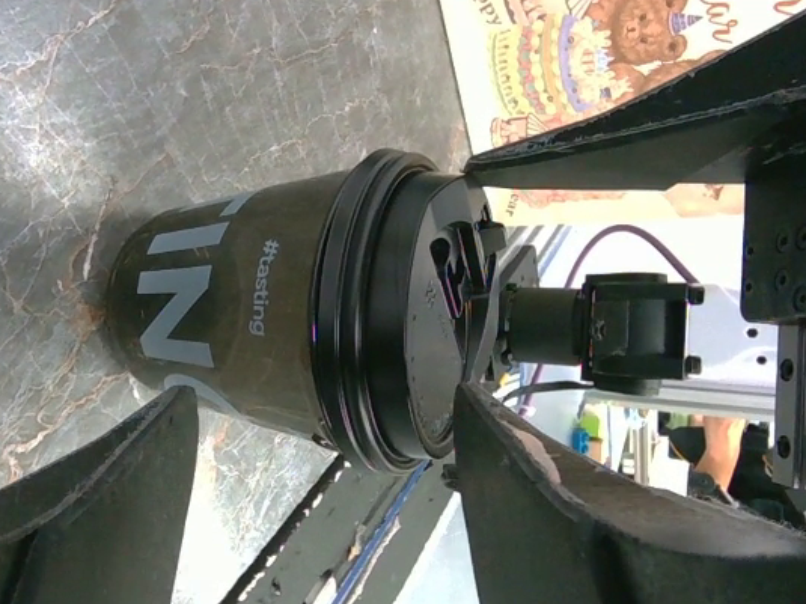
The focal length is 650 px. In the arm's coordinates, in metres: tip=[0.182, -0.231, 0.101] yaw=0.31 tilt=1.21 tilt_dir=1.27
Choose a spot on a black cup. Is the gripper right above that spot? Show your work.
Black cup: pixel (300, 298)
Where the gripper would land: (322, 397)
Gap right in the image ≈ -0.004 m
Gap up in the image ≈ 0.022 m
Image right, in the arm's axes = (cos(yaw), sin(yaw)) = (cos(0.31), sin(0.31)) = (0.952, 0.305)
Image up, in the arm's axes = (-sin(yaw), cos(yaw)) = (-0.305, 0.952)
Move = gap right × image right + gap up × image up = -0.004 × (0.952, 0.305) + 0.022 × (-0.305, 0.952) = (-0.011, 0.020) m
Goal = tip + move = (0.182, -0.231) + (-0.011, 0.020) = (0.171, -0.211) m
Length of the move = √((-0.011)² + 0.020²) = 0.023 m
Lined up (within 0.02 m)? 0.023 ≥ 0.02, so no
